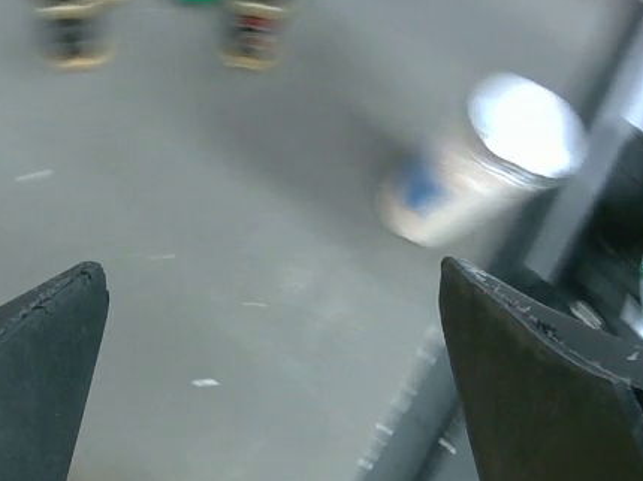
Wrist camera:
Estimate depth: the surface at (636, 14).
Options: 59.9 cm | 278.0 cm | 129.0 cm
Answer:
59.9 cm
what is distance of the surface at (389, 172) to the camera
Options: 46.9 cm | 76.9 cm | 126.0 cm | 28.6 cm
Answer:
46.9 cm
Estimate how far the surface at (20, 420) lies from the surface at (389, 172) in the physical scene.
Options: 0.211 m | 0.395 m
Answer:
0.395 m
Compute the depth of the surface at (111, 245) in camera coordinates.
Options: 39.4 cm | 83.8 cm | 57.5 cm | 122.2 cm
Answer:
39.4 cm
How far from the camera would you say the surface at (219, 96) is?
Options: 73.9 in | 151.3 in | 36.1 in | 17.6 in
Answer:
17.6 in
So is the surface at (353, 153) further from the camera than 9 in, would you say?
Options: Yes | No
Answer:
Yes
